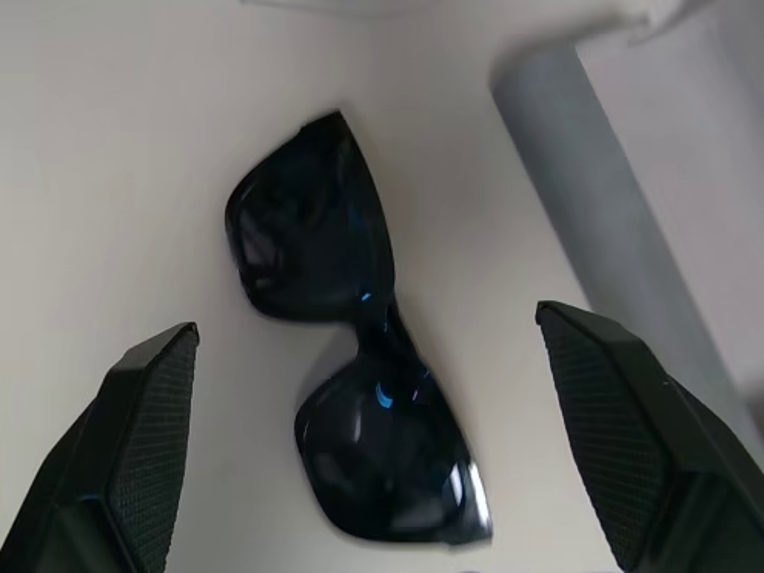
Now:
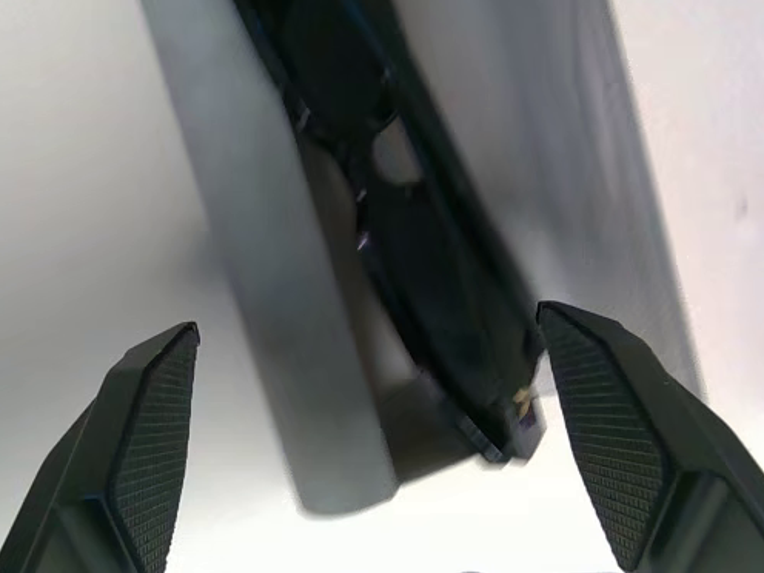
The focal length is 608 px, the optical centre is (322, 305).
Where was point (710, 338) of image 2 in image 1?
out of view
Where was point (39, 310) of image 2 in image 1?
[470, 387]
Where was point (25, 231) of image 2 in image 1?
[455, 334]
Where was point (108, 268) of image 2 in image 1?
[511, 353]
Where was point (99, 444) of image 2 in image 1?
on the gripper
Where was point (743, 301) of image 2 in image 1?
out of view
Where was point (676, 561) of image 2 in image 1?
on the gripper
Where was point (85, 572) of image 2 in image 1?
on the gripper
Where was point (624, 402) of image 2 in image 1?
on the gripper
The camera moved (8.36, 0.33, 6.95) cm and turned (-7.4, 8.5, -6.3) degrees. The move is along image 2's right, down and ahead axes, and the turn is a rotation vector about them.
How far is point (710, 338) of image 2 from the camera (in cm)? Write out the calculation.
Same point in image 1: out of view, so can't triangulate
Estimated depth ≈ 17.8 cm
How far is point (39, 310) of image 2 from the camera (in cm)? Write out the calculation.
Same point in image 1: (470, 387)
Lens distortion: small
Without the rotation = (470, 387) rotated by (7.4, -8.5, 6.3) degrees = (371, 317)
Shift in x = 371 - 39 = 332 px
Pixels from centre = 371 - 322 = 49 px
Depth = (focal length · move right - pixels from centre · move ahead) / shift = (608 · 8.36 - 49 · 6.95) / 332 = (5082.88 - 340.55) / 332 = 4742.33 / 332 = 14.3 cm
